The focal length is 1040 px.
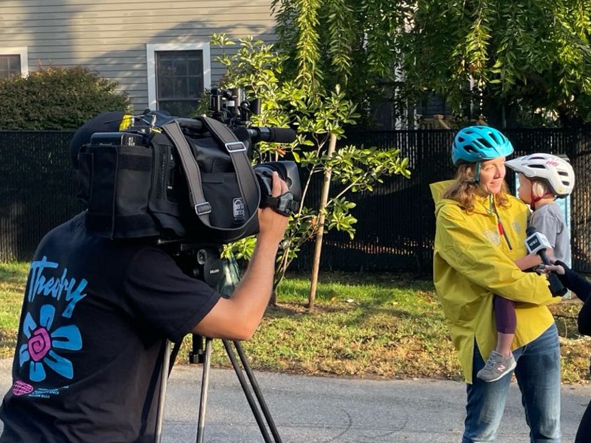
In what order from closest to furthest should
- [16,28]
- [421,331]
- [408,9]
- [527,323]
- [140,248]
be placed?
[140,248]
[527,323]
[421,331]
[408,9]
[16,28]

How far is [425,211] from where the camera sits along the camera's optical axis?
42.3 ft

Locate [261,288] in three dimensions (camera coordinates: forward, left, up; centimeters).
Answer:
(270, 9, -17)

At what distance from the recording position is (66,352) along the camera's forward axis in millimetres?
2595

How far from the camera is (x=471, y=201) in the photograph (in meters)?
4.66

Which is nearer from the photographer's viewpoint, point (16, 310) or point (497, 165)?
point (497, 165)

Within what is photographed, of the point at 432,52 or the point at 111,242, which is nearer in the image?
the point at 111,242

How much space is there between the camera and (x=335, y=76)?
37.5ft

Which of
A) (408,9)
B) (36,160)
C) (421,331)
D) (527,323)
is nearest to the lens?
(527,323)

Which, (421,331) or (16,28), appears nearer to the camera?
(421,331)

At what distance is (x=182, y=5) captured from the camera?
18489 mm

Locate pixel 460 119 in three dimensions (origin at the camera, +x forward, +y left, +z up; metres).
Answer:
(12.37, -1.99, 1.22)

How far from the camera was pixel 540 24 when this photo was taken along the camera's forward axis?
10.5 meters

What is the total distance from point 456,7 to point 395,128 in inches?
108

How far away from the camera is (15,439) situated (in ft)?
8.67

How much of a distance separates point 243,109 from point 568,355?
607 cm

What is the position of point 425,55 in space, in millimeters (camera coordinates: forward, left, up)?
(11240, -1418, 1819)

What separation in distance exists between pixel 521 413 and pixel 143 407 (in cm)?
493

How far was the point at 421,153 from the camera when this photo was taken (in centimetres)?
1281

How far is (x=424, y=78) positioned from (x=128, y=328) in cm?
906

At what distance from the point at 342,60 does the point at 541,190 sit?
662 centimetres

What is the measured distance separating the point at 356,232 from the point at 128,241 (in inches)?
420

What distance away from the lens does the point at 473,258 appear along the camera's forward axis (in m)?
4.48
